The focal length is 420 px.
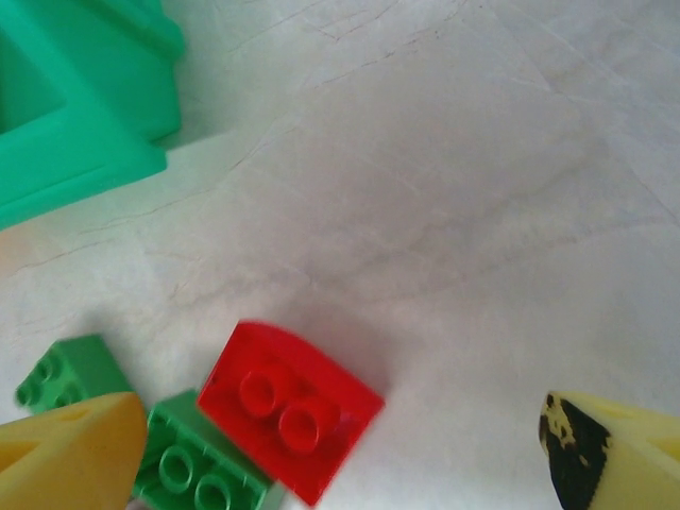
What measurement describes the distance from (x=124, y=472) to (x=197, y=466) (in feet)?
0.170

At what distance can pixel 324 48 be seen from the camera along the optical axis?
0.142 metres

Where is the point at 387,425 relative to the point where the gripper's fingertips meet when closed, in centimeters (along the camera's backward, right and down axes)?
(-3.8, 1.5, 1.8)

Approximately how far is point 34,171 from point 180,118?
53mm

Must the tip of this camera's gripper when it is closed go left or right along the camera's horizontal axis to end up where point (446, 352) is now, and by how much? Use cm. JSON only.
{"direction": "right", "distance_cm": 3.2}

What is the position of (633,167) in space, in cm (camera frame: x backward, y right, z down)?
(-10.8, 7.8, -2.3)

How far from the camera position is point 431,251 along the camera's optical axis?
127 millimetres

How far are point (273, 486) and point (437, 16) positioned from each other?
0.499 ft

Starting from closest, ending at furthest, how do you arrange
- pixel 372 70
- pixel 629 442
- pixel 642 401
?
pixel 629 442, pixel 642 401, pixel 372 70

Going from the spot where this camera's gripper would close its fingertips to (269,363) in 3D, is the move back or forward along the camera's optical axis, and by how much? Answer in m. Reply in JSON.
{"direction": "forward", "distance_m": 0.032}

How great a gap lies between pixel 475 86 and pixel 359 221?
53 millimetres

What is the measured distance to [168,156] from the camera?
167mm

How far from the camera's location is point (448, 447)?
0.124 metres

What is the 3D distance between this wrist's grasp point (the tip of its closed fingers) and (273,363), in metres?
0.037

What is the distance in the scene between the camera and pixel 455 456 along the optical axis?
4.84 inches

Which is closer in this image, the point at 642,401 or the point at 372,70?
the point at 642,401

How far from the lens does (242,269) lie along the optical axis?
0.152 metres

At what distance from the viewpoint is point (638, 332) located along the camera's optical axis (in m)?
0.107

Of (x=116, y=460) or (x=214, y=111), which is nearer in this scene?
(x=116, y=460)

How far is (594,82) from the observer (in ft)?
0.366

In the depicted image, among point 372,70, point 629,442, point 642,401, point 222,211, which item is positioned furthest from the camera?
point 222,211

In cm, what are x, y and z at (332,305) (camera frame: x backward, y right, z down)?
(-13.9, -0.1, 1.6)

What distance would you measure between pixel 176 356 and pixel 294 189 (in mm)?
81

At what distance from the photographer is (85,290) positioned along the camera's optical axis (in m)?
0.183

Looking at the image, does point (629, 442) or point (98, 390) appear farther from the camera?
point (98, 390)

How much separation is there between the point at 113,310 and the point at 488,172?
6.17 inches

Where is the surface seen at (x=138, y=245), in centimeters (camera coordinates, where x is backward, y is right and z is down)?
(-17.2, -8.1, -0.4)
